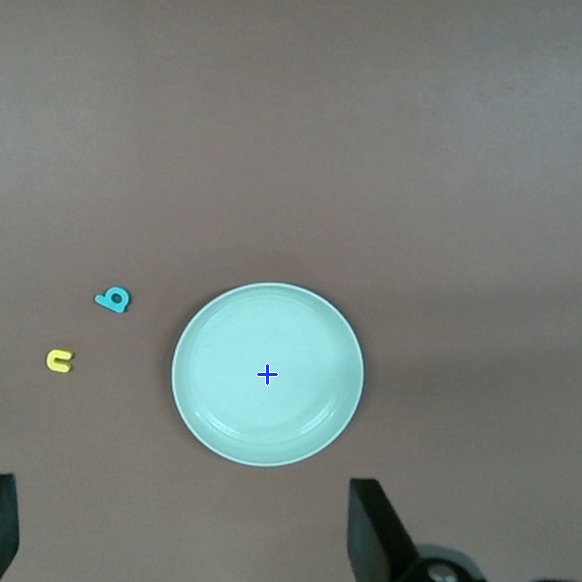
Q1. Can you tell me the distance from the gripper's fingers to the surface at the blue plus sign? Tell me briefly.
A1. Roughly 44.6 centimeters.

